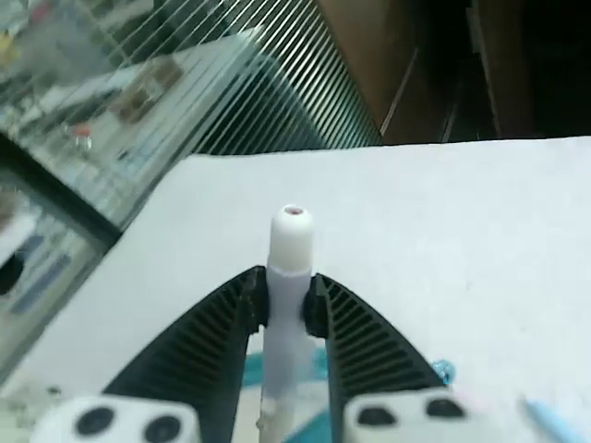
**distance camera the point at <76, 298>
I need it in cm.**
62.0

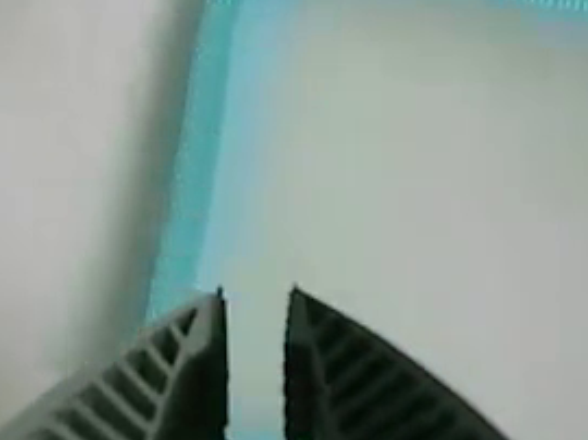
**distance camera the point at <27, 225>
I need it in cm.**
21.6

